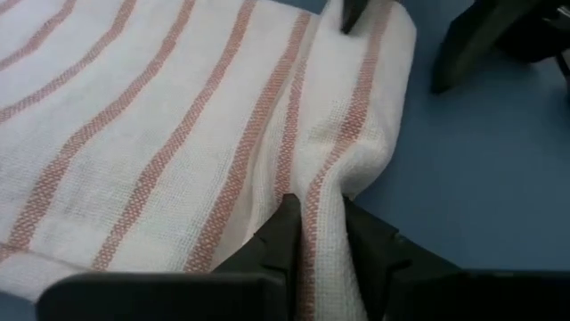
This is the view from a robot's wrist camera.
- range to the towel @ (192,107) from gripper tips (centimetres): 7.5
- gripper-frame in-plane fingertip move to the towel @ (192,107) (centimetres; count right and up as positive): [-5.5, 3.4]
